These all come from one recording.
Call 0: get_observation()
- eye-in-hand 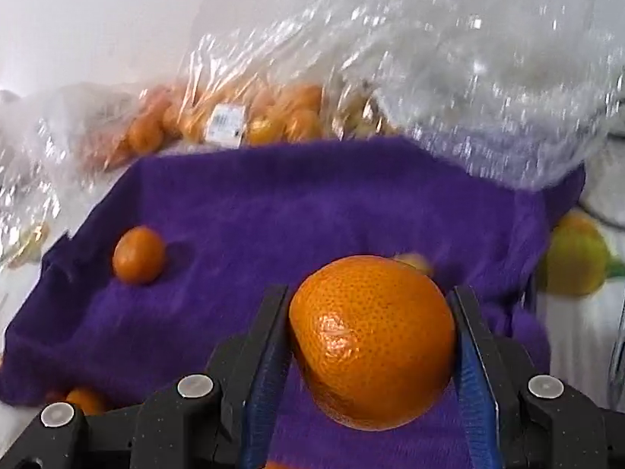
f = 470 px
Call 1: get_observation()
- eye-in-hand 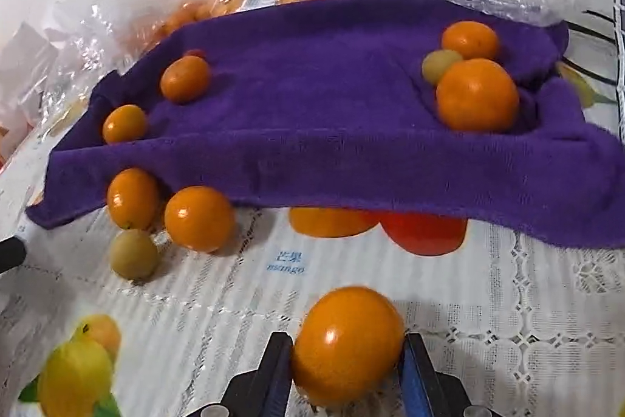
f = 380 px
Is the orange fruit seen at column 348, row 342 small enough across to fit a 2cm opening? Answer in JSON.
{"estimate": false}
